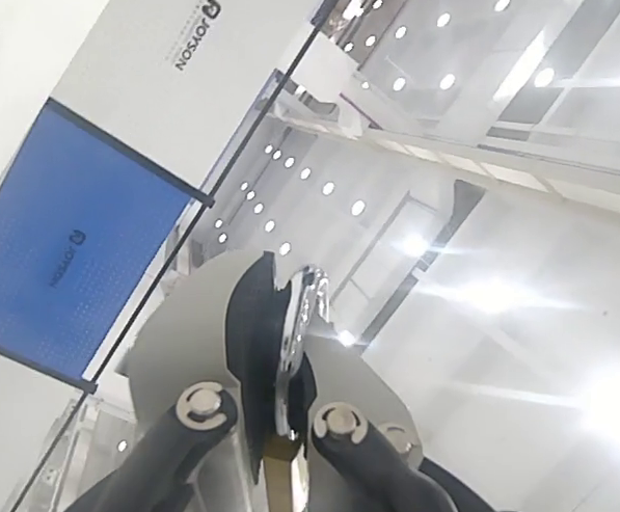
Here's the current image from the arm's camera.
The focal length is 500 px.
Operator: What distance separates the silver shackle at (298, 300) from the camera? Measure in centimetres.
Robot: 11.6
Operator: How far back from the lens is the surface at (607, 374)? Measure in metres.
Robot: 4.450
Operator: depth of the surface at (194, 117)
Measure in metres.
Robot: 2.885
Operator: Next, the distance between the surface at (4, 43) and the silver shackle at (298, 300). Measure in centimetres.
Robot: 29.3
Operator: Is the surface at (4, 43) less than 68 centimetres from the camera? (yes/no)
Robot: yes
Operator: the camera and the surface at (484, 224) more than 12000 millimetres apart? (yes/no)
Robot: no
